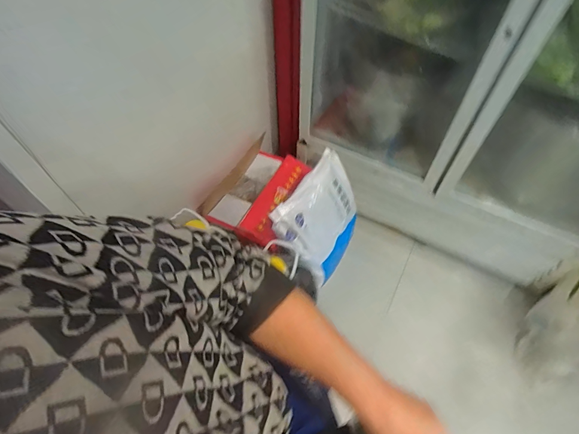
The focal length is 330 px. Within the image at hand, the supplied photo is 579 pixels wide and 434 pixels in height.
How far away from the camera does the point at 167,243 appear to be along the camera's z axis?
0.269 meters

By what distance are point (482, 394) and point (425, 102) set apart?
4.123 feet

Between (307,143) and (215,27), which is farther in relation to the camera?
(307,143)

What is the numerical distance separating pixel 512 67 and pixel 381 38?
0.617m

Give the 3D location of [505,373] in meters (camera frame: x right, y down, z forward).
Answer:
(0.870, 0.627, 1.264)

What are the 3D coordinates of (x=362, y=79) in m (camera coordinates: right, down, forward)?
(0.328, -0.608, 1.446)

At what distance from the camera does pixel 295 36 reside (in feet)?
3.799

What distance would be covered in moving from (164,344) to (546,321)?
1.460 meters

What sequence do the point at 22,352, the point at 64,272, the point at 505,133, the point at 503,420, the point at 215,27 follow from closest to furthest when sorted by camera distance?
1. the point at 22,352
2. the point at 64,272
3. the point at 215,27
4. the point at 505,133
5. the point at 503,420

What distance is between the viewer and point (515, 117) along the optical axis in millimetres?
1040

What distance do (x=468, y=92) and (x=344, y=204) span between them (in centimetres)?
54.0

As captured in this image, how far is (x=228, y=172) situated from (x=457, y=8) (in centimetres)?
86.1

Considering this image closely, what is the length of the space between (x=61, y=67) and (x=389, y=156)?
1.391 metres

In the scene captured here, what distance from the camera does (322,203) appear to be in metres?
1.158

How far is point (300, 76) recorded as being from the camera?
3.878 ft

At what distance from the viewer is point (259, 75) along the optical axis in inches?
48.82

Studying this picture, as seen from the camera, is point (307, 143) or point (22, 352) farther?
point (307, 143)

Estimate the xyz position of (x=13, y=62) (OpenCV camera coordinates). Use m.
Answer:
(-0.519, -0.294, 0.683)

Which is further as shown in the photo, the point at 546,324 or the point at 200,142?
the point at 546,324

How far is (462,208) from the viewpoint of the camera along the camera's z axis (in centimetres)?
125.4

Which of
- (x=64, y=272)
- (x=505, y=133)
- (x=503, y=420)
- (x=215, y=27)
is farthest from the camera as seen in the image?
(x=503, y=420)

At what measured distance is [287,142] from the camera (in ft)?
5.005

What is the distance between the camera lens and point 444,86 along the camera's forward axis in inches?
54.24
